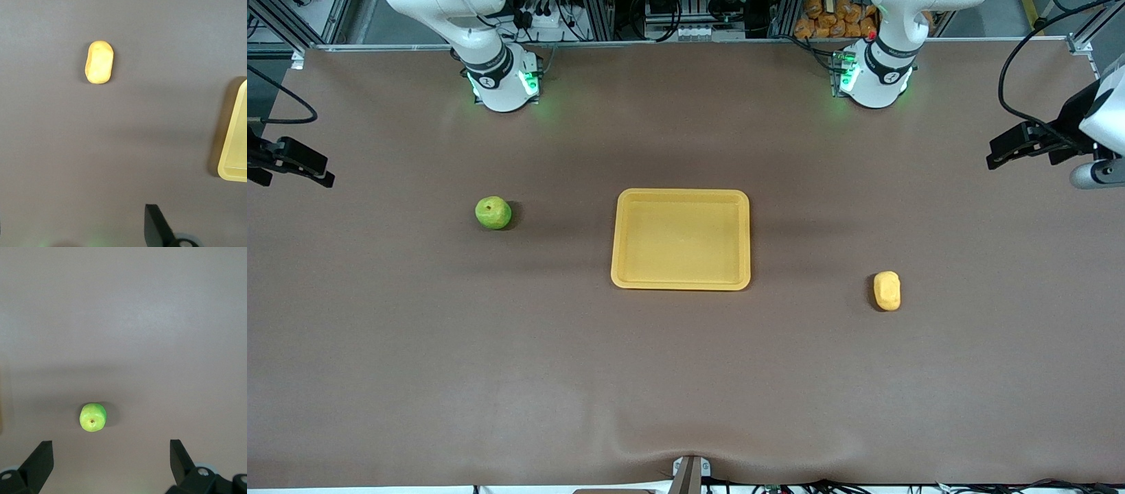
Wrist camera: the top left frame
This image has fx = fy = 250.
| gripper opening for the potato at (98, 62) | 2.3 inches |
| est. length of the potato at (98, 62) | 3.6 inches |
